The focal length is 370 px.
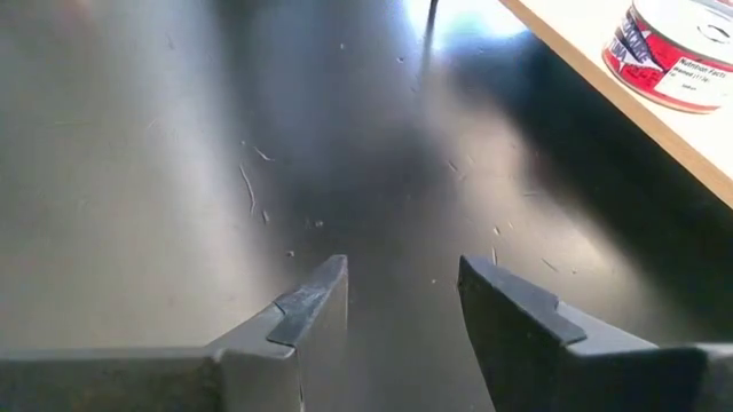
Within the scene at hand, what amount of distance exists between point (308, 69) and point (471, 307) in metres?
0.219

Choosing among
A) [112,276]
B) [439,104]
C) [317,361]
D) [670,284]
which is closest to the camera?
[317,361]

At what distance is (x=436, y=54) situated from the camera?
29.7cm

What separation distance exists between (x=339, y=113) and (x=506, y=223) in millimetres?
123

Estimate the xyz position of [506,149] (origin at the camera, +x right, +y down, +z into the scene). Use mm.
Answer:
(88, -38, 245)

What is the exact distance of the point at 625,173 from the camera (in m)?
0.249

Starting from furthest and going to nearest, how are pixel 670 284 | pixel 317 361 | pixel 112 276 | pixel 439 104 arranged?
pixel 439 104, pixel 670 284, pixel 112 276, pixel 317 361

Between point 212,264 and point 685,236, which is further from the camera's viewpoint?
point 685,236

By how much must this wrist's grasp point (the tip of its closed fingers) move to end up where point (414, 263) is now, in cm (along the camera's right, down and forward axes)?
(1.0, 1.0, 7.6)

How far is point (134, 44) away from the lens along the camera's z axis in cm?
25.0

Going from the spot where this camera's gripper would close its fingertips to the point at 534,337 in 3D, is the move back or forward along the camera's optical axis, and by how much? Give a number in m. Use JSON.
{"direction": "back", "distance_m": 0.045}

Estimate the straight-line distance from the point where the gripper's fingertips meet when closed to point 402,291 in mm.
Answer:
70

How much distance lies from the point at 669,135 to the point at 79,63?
36.0cm

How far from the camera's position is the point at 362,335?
0.161 metres

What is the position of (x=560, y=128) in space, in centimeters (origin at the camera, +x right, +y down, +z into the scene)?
(13.5, -5.6, 26.7)

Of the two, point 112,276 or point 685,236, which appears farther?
point 685,236

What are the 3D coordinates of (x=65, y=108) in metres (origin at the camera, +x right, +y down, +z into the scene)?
(-0.174, -0.056, 0.208)

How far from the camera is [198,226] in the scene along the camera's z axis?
0.585ft

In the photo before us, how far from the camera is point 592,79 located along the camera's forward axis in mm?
245

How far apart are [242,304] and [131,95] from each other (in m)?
0.154

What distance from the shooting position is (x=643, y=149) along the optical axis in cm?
26.7

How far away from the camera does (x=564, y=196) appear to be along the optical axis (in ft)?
0.749

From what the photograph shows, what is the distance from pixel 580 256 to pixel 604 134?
11.9cm

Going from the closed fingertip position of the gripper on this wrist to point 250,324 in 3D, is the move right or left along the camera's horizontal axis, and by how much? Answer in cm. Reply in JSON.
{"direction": "left", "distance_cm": 3.3}

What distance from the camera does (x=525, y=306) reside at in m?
0.071

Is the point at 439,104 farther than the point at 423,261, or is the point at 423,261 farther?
the point at 439,104

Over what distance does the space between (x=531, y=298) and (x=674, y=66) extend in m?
0.212
